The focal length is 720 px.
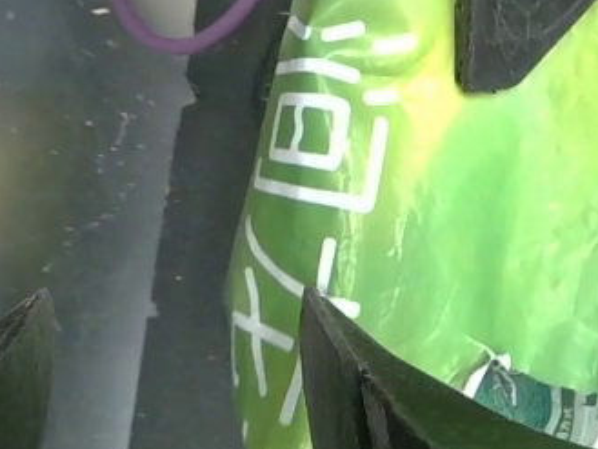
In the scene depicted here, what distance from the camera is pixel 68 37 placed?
331 millimetres

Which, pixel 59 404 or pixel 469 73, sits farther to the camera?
pixel 59 404

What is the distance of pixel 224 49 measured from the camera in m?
0.325

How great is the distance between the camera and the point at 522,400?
0.169 meters

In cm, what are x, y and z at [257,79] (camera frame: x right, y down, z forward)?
(-2.0, -6.6, 32.5)

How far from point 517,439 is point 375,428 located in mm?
17

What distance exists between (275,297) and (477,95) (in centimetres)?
6.4

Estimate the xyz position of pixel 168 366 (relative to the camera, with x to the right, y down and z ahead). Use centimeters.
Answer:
(-6.2, 6.7, 33.4)

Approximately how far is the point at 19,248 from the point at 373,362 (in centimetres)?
27.4

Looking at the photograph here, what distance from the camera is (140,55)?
1.078 feet

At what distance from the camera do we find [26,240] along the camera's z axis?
336mm

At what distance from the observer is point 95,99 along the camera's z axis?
1.086ft

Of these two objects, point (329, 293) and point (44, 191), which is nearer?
point (329, 293)

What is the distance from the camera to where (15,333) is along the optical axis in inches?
4.53

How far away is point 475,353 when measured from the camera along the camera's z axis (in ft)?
0.542

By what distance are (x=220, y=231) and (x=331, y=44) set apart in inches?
7.13

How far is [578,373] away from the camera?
0.553 ft

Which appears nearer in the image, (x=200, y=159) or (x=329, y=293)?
(x=329, y=293)

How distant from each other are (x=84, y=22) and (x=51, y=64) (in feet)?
0.084

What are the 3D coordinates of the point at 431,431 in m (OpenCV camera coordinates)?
(0.014, 0.023, 0.080)

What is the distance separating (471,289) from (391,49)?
56 mm
